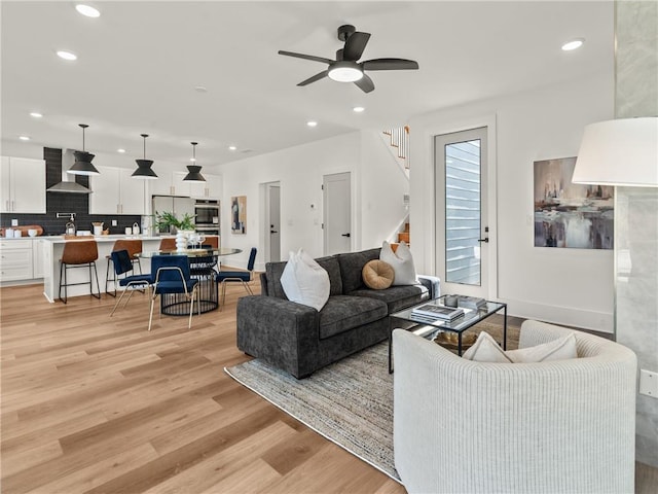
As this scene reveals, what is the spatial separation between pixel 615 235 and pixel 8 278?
8.68 m

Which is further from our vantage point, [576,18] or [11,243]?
[11,243]

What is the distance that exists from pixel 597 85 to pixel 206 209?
8274 millimetres

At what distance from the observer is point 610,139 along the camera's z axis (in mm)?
1500

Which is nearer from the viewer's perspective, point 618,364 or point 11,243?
point 618,364

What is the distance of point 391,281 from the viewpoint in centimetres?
388

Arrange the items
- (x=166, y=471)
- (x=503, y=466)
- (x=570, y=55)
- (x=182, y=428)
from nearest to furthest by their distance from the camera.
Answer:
(x=503, y=466)
(x=166, y=471)
(x=182, y=428)
(x=570, y=55)

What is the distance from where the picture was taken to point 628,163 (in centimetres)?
145

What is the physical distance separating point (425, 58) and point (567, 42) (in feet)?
3.95

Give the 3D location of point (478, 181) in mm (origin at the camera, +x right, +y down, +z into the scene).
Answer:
(2012, -878, 4789)

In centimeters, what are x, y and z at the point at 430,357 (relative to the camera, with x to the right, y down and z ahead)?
(37, 41, 131)

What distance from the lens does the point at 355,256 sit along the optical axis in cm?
400

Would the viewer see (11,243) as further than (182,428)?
Yes

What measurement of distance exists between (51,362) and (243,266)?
6.05 meters

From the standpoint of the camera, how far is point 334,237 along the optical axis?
6695 millimetres

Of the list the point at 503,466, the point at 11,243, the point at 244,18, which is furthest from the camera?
the point at 11,243

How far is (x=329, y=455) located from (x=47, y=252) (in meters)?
5.67

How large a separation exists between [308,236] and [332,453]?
5407 mm

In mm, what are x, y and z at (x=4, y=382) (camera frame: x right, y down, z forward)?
(-2388, 995, 2621)

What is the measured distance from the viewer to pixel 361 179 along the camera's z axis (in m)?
6.08

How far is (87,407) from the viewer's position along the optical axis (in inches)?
90.0

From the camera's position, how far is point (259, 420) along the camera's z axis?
213 cm

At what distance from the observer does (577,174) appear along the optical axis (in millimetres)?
1616
